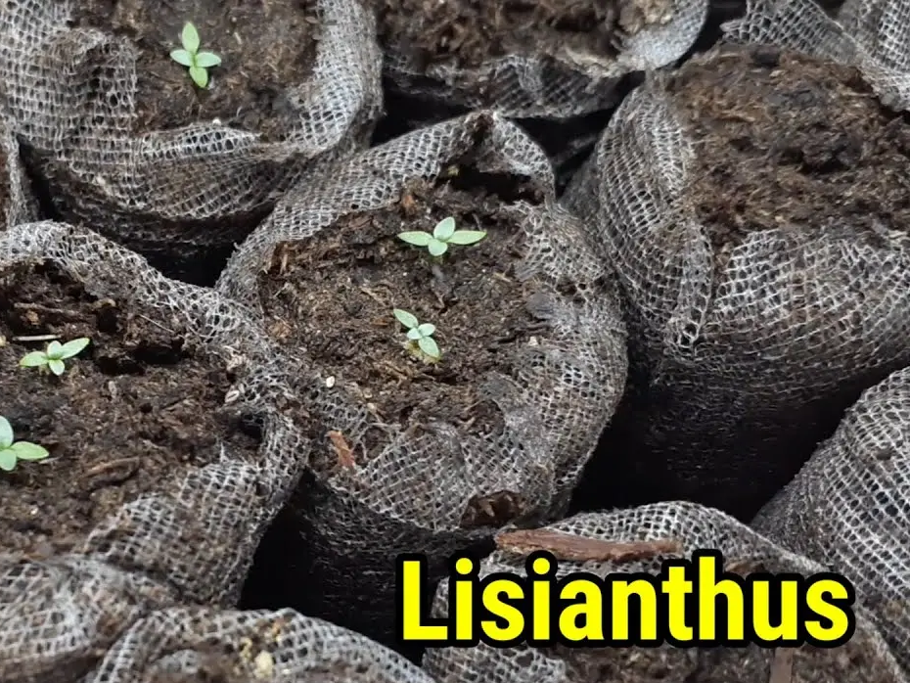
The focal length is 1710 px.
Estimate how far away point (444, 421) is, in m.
0.15
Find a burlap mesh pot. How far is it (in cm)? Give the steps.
Position in the image: (440, 454)
Edge pixels: (362, 631), (520, 130)
Size in pixels = sqrt((520 - 362)^2 + (631 - 130)^2) = 525 px
Physical size ≈ 4.7 cm
Depth = focal length * physical size / size in pixels = 1710 * 4.7 / 525 = 15.3 cm
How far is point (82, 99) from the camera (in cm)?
16.8
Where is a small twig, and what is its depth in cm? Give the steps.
Position in the image: (583, 547)
Edge pixels: (497, 540), (681, 552)
Size in pixels = sqrt((681 - 497)^2 + (552 - 540)^2) = 184 px
Physical size ≈ 1.5 cm
Depth = focal length * physical size / size in pixels = 1710 * 1.5 / 184 = 13.9 cm
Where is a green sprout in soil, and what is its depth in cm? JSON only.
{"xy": [2, 446], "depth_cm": 13.9}
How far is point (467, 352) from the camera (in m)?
0.15
